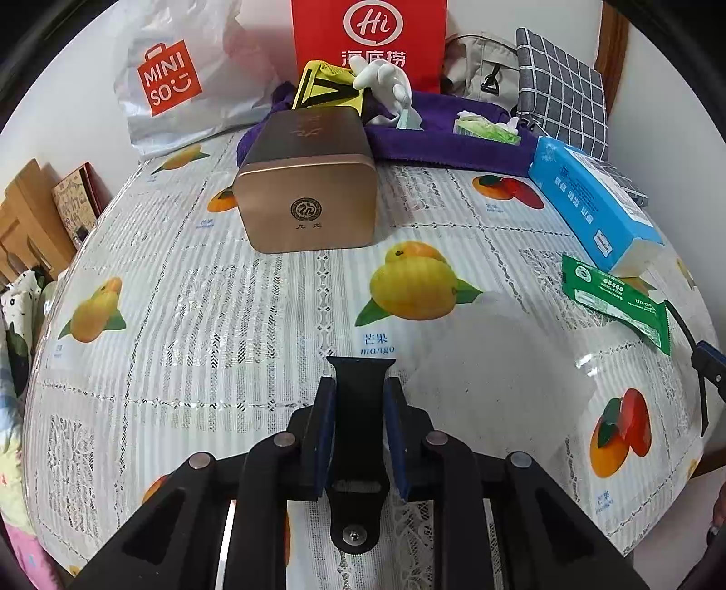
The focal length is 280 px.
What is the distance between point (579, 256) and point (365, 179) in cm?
20.1

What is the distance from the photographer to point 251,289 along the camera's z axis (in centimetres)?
16.2

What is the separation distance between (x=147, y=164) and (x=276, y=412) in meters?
0.43

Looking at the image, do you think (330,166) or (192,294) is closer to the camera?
(330,166)

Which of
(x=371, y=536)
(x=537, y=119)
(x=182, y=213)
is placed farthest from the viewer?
(x=537, y=119)

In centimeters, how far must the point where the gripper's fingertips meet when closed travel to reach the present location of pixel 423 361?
3.5

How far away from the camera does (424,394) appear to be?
127mm

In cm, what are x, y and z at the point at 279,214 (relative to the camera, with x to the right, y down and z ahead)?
(-4.6, -5.8, 15.0)

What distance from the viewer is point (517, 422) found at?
0.12m

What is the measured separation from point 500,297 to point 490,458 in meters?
0.11

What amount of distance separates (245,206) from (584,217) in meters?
0.28

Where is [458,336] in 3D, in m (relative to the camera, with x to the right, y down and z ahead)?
(0.054, 0.012, 0.144)

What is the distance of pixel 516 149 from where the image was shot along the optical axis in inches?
8.86

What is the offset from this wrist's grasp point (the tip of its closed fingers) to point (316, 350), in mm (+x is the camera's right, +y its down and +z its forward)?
(-21, -17, 8)

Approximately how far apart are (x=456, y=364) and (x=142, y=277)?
225mm

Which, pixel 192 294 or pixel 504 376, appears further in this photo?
pixel 192 294

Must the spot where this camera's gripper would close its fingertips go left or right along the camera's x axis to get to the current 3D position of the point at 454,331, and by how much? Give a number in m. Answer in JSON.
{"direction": "right", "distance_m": 0.053}

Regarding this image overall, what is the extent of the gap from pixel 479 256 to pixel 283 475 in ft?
0.58

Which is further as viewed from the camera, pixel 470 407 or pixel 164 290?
pixel 164 290

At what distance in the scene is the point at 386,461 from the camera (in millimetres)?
108

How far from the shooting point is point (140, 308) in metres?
0.15

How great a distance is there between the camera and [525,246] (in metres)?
0.19

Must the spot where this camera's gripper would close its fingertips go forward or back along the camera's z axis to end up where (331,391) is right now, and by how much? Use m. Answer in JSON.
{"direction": "back", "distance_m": 0.022}

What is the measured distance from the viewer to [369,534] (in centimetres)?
9.1

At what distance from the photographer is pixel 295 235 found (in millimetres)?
165

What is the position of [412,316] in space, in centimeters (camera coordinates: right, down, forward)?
(2.9, 0.1, 15.1)

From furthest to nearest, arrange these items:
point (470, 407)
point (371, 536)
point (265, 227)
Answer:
point (265, 227)
point (470, 407)
point (371, 536)
